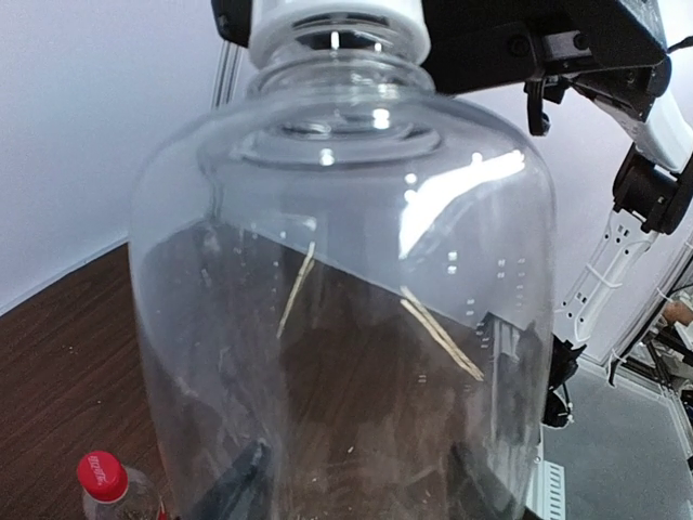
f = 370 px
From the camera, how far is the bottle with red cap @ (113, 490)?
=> 156 millimeters
